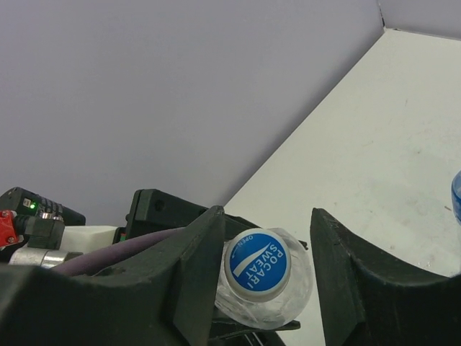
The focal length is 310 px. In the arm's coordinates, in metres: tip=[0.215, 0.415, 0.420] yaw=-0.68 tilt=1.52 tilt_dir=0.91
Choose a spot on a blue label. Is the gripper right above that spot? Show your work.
Blue label: pixel (256, 261)
Where the gripper would land: (407, 338)
Error right in the image ≈ -0.005 m
Error up in the image ≈ -0.024 m (as if seen from straight overhead; perspective puts the point's pixel above the landing spot)
Image right, in the arm's axes = (cos(yaw), sin(yaw)) = (cos(-0.68), sin(-0.68)) = (0.778, -0.629)
Image up, in the arm's axes = (-sin(yaw), cos(yaw)) = (0.629, 0.778)
Move = error right · image right + error up · image up = -0.005 · (0.778, -0.629) + (-0.024) · (0.629, 0.778) = (-0.019, -0.016) m
New position = tip + move = (0.215, 0.415) + (-0.019, -0.016) = (0.196, 0.399) m
Distance to move = √((-0.019)² + (-0.016)²) = 0.025 m
Lined up (within 0.02 m)? 0.025 ≥ 0.02, so no
